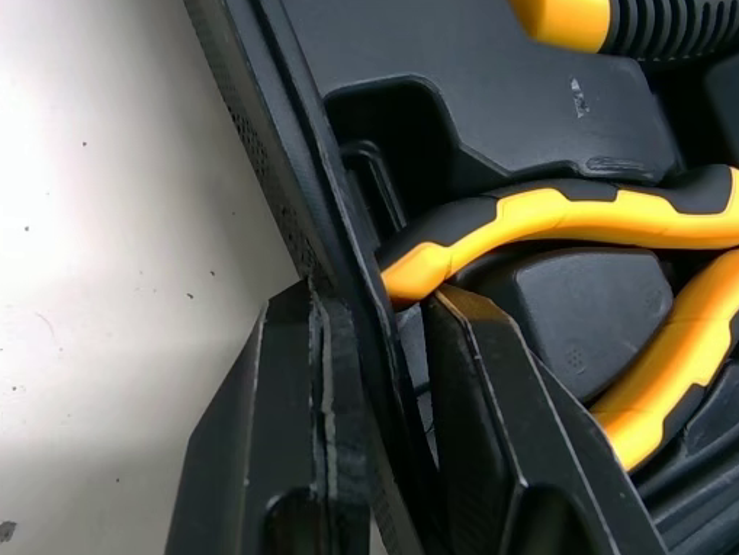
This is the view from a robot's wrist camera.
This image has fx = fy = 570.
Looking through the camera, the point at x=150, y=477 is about 98 mm away.
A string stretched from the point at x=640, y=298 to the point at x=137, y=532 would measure 103 mm.
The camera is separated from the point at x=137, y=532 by 96 mm.
